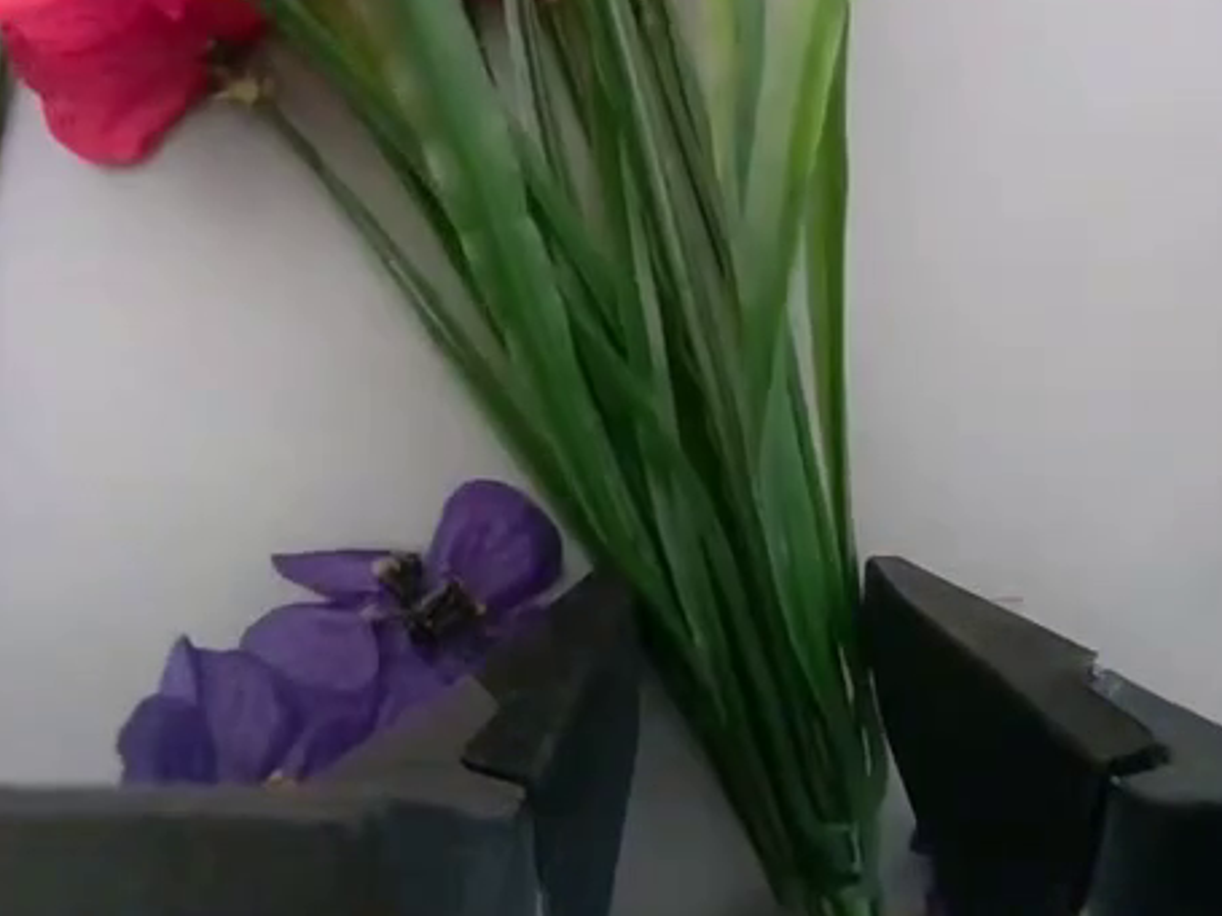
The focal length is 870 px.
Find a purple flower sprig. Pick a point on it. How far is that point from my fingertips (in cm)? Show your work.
Where the fingertips would meet: pixel (745, 603), depth ≈ 11.0 cm
Purple flower sprig: pixel (261, 710), depth ≈ 9.4 cm
Forward = object depth - fingertip depth = 9.4 - 11.0 = -1.6 cm
Right of the fingertips ≈ -5.4 cm
Down from the fingertips ≈ 0.9 cm
Distance = sqrt(forward^2 + right^2 + down^2) = sqrt((-1.6)^2 + (-5.4)^2 + 0.9^2) = 5.7 cm
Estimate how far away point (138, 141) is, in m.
0.096
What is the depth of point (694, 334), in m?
0.103
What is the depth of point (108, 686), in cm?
9.6
